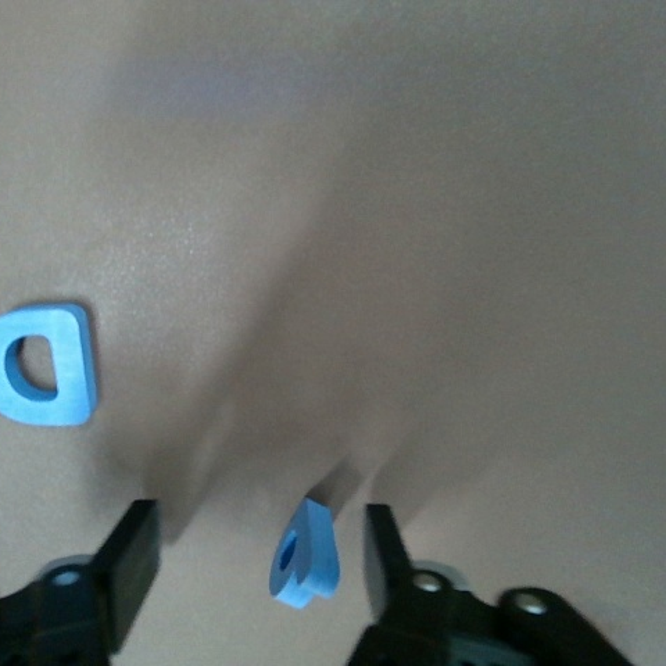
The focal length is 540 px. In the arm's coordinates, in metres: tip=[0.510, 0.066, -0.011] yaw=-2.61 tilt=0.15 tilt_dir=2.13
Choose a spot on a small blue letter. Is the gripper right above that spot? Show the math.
Small blue letter: at (304, 555)
Where the gripper would land: (260, 542)
Error right in the image ≈ 0.014 m
Error up in the image ≈ 0.014 m, after correcting for the viewing angle (in raw pixels, the point is below the landing spot)
Image right, in the arm's axes = (cos(yaw), sin(yaw)) = (cos(-2.61), sin(-2.61)) = (-0.862, -0.507)
Image up, in the arm's axes = (-sin(yaw), cos(yaw)) = (0.507, -0.862)
Move = error right * image right + error up * image up = 0.014 * (-0.862, -0.507) + 0.014 * (0.507, -0.862) = (-0.005, -0.019) m
Goal = tip + move = (0.510, 0.066) + (-0.005, -0.019) = (0.505, 0.047) m
Distance to move = sqrt((-0.005)^2 + (-0.019)^2) = 0.01965 m
Lined up (within 0.02 m)? 0.01965 < 0.02, so yes
